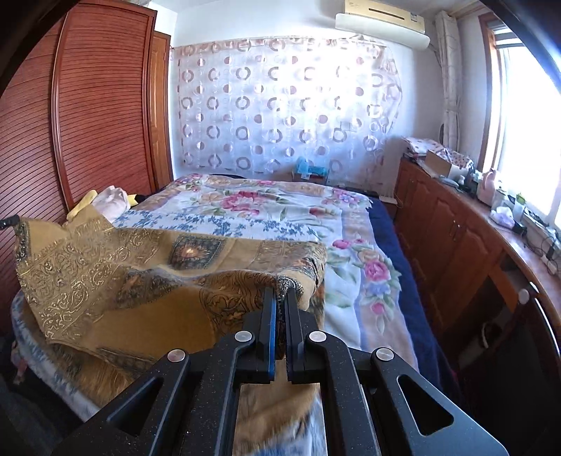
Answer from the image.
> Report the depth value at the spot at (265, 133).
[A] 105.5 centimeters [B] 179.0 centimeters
B
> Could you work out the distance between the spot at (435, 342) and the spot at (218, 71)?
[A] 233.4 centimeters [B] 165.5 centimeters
A
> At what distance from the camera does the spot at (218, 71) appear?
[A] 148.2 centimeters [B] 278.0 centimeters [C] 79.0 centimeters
A
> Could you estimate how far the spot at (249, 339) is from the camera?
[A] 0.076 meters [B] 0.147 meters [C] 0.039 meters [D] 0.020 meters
A
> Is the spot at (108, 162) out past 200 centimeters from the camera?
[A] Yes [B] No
B
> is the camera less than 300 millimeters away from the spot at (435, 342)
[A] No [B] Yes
A
